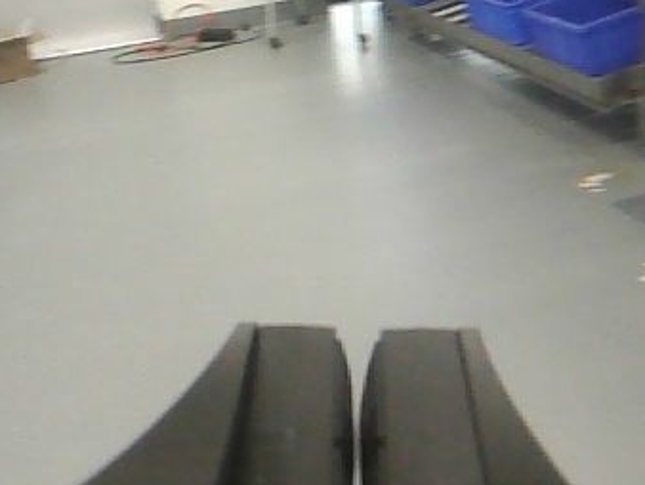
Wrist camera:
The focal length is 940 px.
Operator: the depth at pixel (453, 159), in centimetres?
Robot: approx. 278.1 cm
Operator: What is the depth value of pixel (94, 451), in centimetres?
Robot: approx. 171.0 cm
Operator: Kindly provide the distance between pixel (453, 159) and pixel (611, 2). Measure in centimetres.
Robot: approx. 79.6 cm
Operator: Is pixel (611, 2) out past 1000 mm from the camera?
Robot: yes
